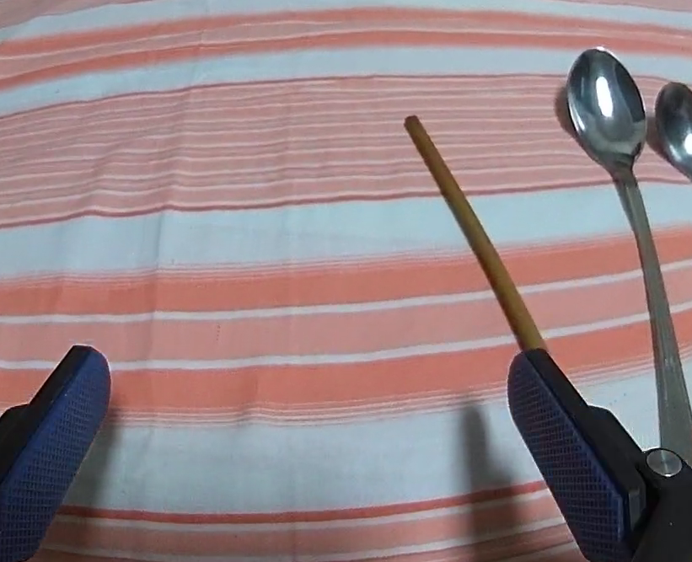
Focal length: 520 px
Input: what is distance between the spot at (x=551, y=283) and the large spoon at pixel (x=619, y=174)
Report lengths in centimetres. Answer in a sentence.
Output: The real-world distance between the spot at (x=551, y=283) and the large spoon at pixel (x=619, y=174) is approximately 7.3 cm.
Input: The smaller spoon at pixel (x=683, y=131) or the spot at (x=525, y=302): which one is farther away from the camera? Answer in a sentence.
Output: Of the smaller spoon at pixel (x=683, y=131) and the spot at (x=525, y=302), the one sitting further away is the smaller spoon at pixel (x=683, y=131).
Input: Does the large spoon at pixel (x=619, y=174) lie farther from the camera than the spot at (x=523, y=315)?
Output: Yes.
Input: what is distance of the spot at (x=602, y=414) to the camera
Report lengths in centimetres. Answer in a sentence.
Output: The range from the camera to the spot at (x=602, y=414) is 8.8 cm.
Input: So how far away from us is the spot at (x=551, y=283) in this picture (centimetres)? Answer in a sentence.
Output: Relative to the camera, the spot at (x=551, y=283) sits at a depth of 16.5 cm.
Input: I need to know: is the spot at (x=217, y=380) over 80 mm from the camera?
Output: Yes.
